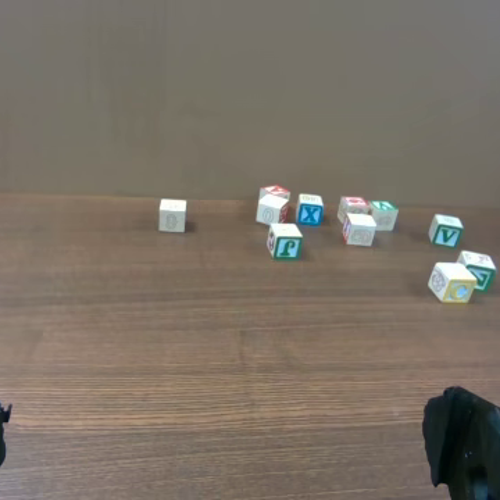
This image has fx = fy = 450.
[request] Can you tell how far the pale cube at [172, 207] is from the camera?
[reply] 52.6 cm.
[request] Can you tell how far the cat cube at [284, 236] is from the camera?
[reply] 49.1 cm.
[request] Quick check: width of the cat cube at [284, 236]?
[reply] 3.8 cm.
